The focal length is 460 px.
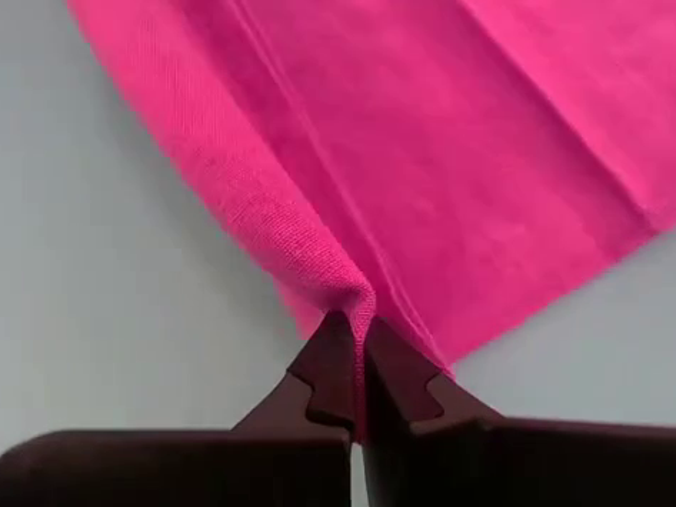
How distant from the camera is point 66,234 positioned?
0.19 metres

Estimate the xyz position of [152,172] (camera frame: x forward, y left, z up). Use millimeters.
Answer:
(194, 81, 36)

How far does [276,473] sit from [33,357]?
0.651 ft

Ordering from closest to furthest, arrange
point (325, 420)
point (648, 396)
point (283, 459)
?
point (283, 459)
point (325, 420)
point (648, 396)

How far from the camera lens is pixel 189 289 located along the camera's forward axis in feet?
0.61

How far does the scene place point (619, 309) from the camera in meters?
0.18

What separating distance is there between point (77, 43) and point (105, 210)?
0.08m

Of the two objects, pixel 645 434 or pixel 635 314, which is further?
pixel 635 314

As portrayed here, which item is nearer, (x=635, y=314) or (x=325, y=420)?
(x=325, y=420)

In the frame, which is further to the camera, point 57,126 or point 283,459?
point 57,126

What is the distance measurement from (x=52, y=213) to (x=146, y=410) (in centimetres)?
9.6

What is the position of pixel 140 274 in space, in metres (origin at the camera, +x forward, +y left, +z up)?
(0.189, 0.084, -0.009)

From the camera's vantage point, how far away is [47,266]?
190 millimetres

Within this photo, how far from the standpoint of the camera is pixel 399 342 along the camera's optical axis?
0.09 m

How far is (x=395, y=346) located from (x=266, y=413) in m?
0.03

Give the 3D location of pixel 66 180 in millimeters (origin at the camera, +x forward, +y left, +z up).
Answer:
(196, 122, 33)

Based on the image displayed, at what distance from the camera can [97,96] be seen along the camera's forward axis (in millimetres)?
201

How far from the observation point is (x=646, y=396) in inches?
6.86

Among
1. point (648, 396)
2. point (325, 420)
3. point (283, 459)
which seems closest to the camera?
point (283, 459)

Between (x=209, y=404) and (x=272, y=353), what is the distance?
0.03 m

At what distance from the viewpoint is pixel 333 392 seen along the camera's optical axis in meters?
0.07

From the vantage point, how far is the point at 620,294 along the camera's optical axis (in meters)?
0.18

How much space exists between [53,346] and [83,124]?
99 millimetres
